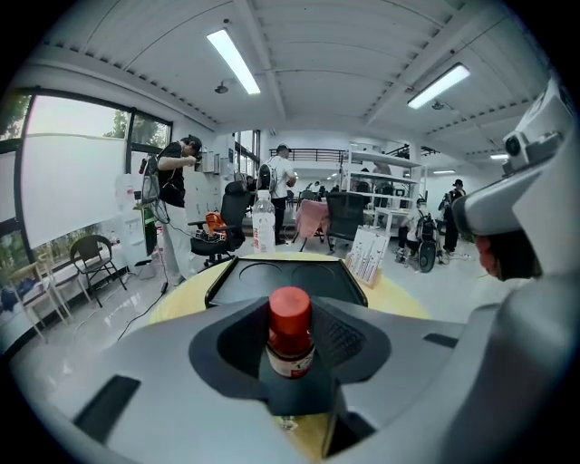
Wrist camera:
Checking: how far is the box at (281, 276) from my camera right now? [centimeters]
25.5 cm
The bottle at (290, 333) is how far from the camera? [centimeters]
8.7 cm
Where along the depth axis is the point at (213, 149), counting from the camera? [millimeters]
3139 mm
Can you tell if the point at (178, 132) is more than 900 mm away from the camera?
yes
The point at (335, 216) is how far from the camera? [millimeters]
1759 mm
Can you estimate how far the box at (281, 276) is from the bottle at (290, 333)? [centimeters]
16.9 cm
